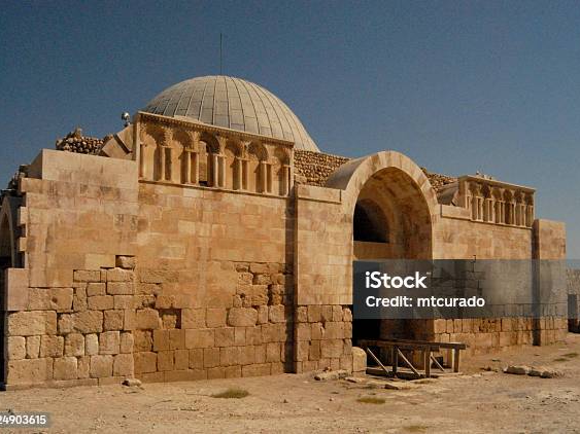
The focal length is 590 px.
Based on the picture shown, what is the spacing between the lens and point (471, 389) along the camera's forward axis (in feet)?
36.5

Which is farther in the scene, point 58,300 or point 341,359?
point 341,359

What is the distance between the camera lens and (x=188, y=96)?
62.6 ft

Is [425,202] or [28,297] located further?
[425,202]

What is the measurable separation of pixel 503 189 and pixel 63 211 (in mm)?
12990

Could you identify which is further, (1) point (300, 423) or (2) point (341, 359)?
(2) point (341, 359)

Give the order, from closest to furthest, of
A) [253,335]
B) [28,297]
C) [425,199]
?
[28,297] < [253,335] < [425,199]

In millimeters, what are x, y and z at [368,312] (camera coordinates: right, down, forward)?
(2082, 2533, 15657)

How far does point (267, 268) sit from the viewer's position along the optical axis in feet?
39.7

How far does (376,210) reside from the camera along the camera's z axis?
16.0m

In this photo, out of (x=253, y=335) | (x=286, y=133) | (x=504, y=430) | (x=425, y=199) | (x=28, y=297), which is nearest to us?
(x=504, y=430)

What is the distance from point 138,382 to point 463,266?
974 centimetres

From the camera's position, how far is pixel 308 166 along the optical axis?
47.3ft

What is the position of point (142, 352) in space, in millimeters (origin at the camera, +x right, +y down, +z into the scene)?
(-2588, 2381, 10397)

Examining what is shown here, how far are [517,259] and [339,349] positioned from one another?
7.83 m

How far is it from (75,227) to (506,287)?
41.4ft

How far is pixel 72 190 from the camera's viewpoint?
9.66 metres

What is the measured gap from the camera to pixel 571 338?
20.7m

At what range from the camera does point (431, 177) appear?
1703 centimetres

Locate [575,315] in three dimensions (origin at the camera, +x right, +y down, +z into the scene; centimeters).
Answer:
(1269, 438, 2609)

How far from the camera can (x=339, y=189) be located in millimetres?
13332

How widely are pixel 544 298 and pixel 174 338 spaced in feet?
41.0

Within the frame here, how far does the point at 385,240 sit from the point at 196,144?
258 inches
